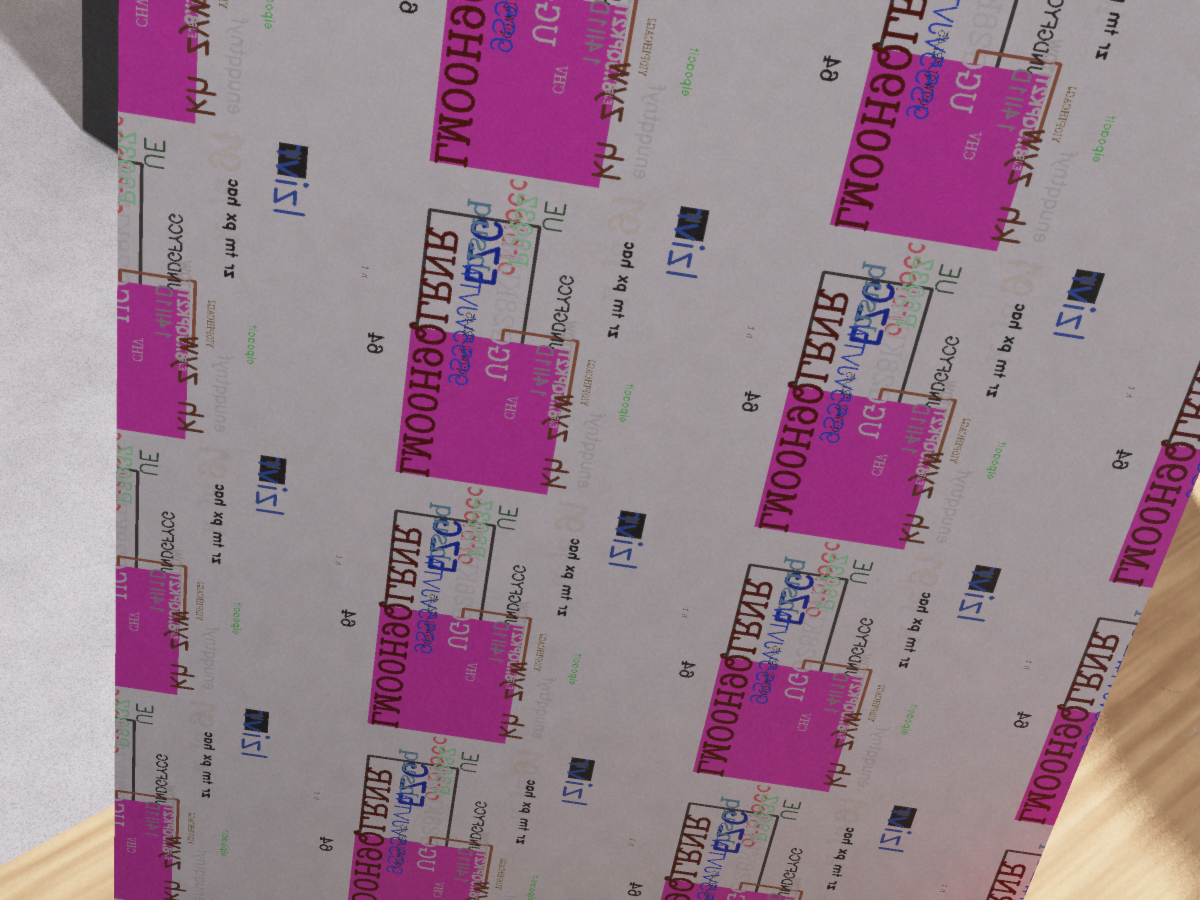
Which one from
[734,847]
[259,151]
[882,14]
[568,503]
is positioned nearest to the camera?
[882,14]

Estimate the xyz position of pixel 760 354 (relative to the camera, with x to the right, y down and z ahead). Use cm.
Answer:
(2.7, -1.6, 37.0)

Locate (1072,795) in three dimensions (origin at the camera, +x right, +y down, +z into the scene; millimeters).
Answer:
(130, 95, 598)

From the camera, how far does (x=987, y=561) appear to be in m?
0.395

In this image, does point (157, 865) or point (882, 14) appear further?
point (157, 865)

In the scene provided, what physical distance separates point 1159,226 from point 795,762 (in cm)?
13.8

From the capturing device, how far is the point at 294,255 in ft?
1.192

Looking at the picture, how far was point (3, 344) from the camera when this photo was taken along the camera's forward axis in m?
1.889

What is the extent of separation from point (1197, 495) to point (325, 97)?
0.444 m

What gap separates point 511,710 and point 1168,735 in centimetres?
26.7

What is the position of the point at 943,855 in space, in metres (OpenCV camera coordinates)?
(0.070, 0.083, 0.445)

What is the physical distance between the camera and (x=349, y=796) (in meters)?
0.446

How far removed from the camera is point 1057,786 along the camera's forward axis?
430 mm

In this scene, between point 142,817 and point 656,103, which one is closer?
point 656,103

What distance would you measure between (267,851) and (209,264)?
0.148 m

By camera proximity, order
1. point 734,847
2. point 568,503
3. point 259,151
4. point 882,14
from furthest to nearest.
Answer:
point 734,847 > point 568,503 > point 259,151 > point 882,14

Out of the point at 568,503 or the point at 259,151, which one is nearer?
the point at 259,151

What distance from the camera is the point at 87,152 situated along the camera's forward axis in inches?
84.28

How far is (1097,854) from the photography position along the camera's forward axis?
0.582 m

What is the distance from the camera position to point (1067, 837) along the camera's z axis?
0.585m

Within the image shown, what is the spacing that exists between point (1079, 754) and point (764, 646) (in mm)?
67

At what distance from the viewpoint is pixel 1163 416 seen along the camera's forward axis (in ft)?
1.221

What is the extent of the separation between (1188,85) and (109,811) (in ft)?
1.098
